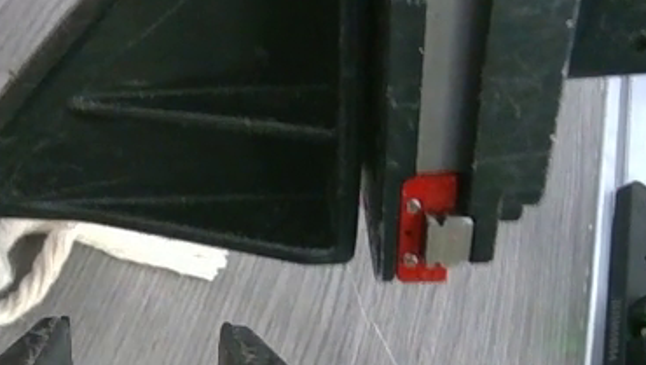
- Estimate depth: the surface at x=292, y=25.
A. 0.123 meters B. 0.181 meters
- A
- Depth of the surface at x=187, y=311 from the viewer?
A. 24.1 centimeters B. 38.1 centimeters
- A
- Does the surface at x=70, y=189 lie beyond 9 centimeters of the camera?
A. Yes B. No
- A
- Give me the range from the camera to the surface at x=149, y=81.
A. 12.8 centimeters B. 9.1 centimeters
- A
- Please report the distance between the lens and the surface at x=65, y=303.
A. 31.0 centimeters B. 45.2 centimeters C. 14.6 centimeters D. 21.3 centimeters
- D
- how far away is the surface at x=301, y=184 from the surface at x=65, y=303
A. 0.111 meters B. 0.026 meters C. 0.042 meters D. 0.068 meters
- A
